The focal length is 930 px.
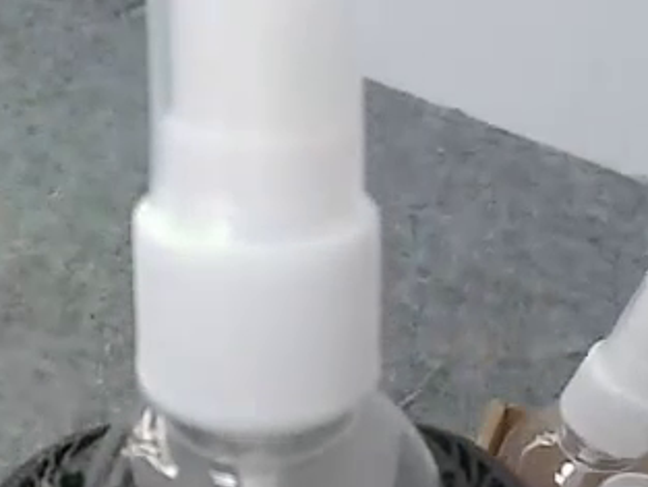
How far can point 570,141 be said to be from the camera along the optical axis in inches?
25.01

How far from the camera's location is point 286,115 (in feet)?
0.29

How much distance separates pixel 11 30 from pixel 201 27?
23.63 inches

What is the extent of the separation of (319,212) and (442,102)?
0.58m

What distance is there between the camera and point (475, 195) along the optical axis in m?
0.57

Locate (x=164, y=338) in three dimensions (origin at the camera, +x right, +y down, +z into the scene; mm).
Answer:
(-16, 10, 93)

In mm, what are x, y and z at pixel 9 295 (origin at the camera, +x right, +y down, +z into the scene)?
(-163, 27, 481)

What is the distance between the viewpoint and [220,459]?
0.09 meters

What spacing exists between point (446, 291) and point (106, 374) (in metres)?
0.19

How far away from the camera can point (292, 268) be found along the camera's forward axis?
89 mm

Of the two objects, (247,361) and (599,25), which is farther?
(599,25)

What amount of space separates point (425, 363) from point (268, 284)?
405 millimetres

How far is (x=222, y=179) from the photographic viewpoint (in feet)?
0.29

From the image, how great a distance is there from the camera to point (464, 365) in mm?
483

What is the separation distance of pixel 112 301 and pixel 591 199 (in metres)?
0.30

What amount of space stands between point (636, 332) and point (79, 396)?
25.6cm

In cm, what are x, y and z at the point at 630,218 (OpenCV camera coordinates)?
(18.6, -1.5, 57.0)

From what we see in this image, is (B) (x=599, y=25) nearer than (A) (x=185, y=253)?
No

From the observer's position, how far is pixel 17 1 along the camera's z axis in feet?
2.16

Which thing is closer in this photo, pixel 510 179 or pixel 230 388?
pixel 230 388

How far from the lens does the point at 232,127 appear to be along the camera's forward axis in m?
0.09
